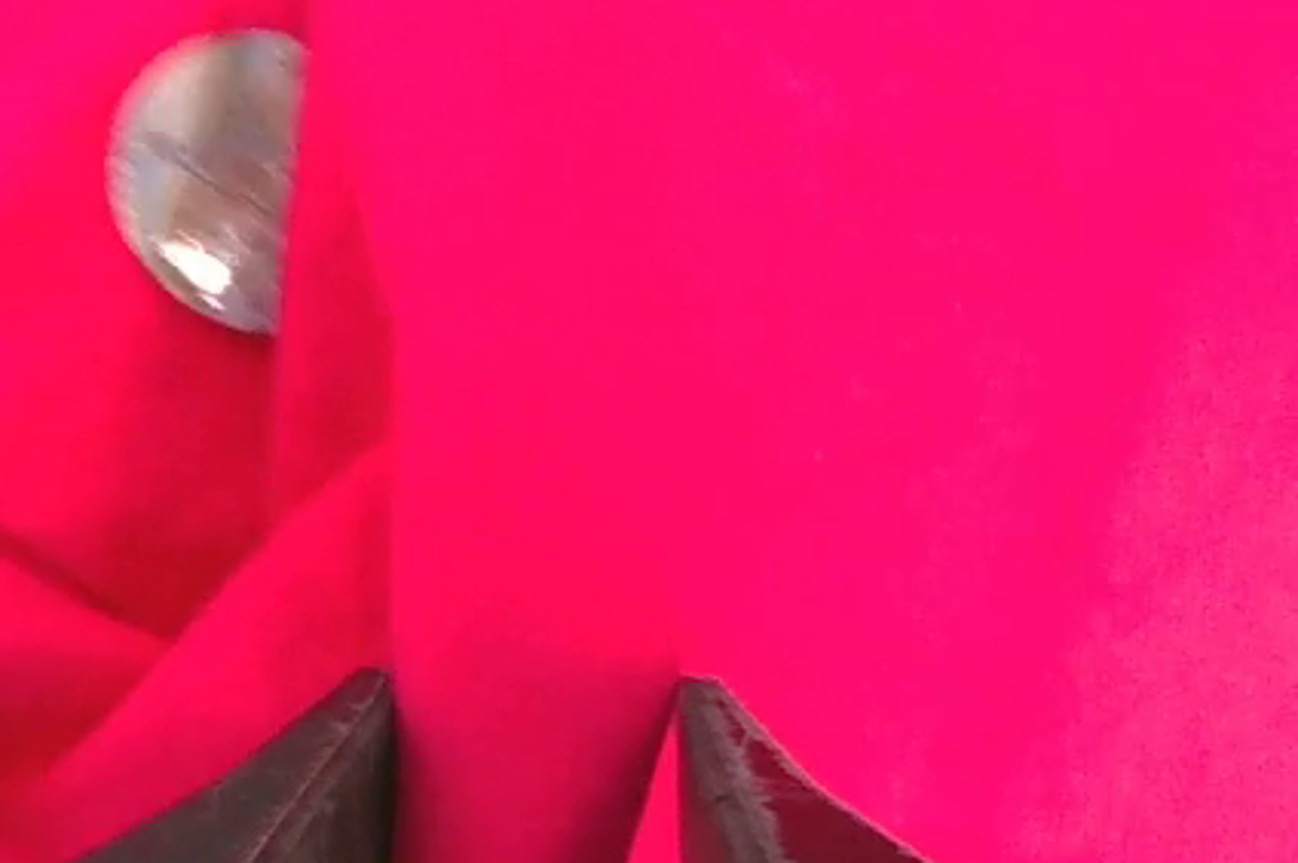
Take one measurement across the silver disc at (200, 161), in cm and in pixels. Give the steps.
Actual size ≈ 3.9 cm
Opposite edges: (187, 304), (213, 35)
Apparent size = √((213 - 187)² + (304 - 35)²) = 270 px
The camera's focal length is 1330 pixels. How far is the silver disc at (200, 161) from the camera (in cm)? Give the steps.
Depth = focal length × actual size / apparent size = 1330 × 3.9 / 270 = 19.2 cm
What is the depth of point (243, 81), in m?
0.193
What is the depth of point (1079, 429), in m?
0.246
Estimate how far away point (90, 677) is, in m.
0.179
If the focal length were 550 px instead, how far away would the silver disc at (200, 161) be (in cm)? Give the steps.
Depth = focal length × actual size / apparent size = 550 × 3.9 / 270 = 7.9 cm
